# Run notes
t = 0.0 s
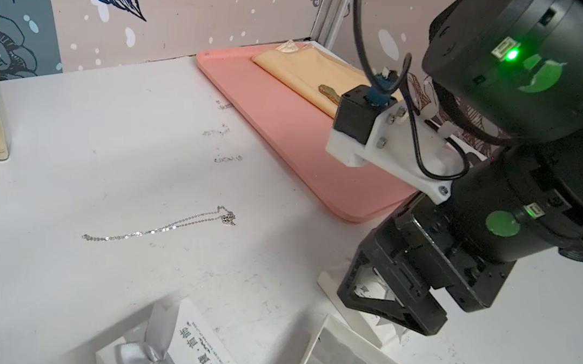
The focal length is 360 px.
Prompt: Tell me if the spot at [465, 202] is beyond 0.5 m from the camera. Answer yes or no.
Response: no

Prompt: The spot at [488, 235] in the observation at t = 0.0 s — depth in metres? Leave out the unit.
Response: 0.245

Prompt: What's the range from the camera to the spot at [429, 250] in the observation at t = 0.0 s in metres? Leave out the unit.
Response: 0.248

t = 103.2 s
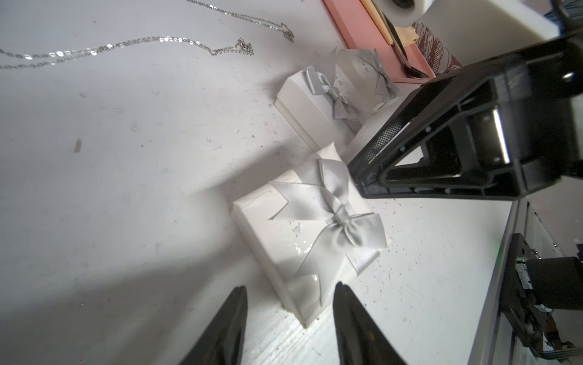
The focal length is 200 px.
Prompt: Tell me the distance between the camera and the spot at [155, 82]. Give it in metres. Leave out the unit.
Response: 0.147

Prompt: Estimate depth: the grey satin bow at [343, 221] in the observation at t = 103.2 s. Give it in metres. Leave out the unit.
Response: 0.118

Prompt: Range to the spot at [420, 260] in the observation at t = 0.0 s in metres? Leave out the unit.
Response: 0.254

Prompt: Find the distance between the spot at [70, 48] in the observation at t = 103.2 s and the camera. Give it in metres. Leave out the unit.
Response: 0.128

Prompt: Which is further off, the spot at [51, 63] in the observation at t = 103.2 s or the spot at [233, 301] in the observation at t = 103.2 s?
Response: spot at [51, 63] in the observation at t = 103.2 s

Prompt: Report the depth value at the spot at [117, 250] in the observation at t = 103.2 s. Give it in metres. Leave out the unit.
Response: 0.105

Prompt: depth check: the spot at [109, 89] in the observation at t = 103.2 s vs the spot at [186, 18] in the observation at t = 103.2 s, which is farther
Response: spot at [186, 18] in the observation at t = 103.2 s

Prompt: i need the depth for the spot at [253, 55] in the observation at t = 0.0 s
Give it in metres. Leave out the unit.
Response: 0.668

